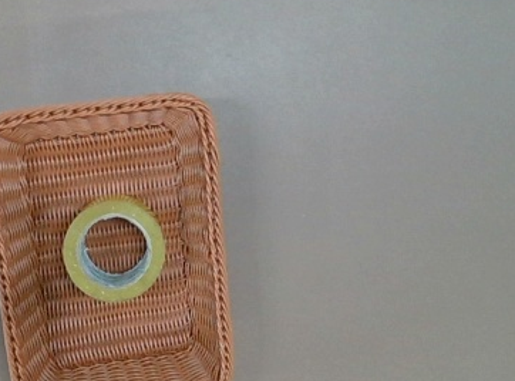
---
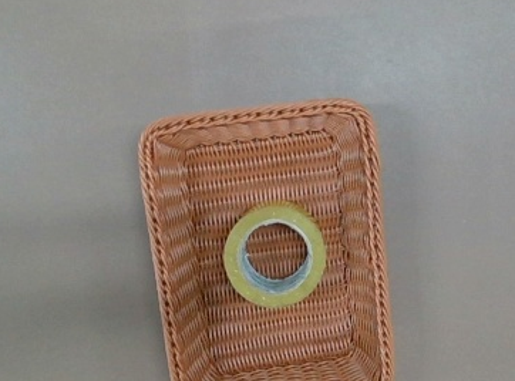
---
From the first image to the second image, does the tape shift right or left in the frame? right
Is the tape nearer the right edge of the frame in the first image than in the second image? no
